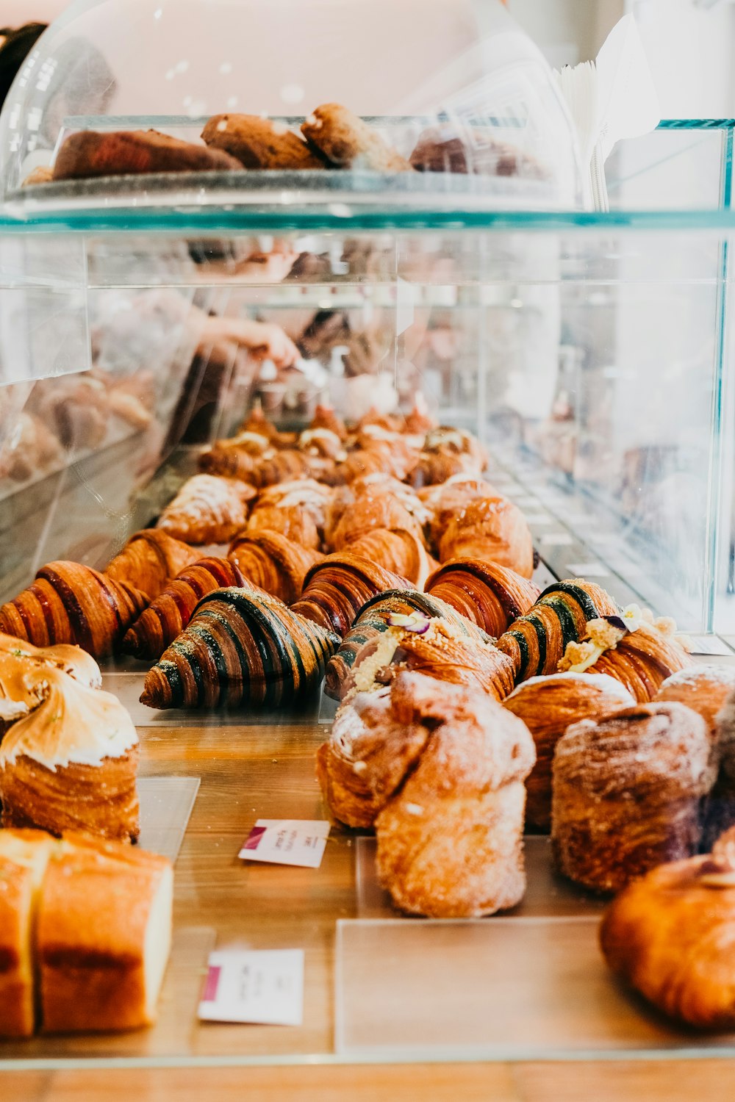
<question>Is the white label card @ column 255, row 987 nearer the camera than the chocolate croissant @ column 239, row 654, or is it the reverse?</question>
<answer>the white label card</answer>
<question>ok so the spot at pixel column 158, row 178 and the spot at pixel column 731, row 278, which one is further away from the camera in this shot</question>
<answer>the spot at pixel column 731, row 278</answer>
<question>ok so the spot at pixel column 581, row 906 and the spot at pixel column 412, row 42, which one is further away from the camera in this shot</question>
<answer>the spot at pixel column 412, row 42</answer>
